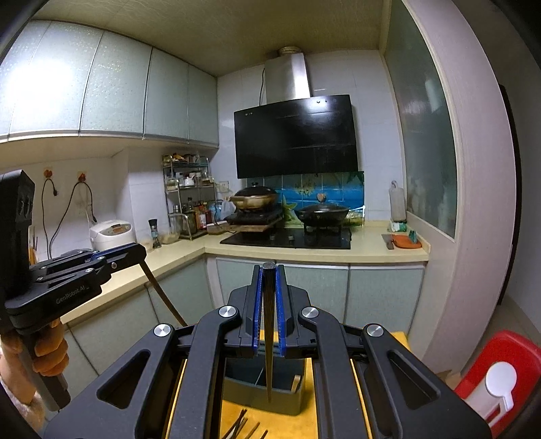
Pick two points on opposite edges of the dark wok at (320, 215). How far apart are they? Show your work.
Physical size ~ 27.5 cm
Endpoints: (296, 215), (346, 215)
Size in the image = 346 - 296 = 50 px
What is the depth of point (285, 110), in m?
1.25
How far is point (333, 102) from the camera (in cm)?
112.1
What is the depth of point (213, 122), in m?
1.53
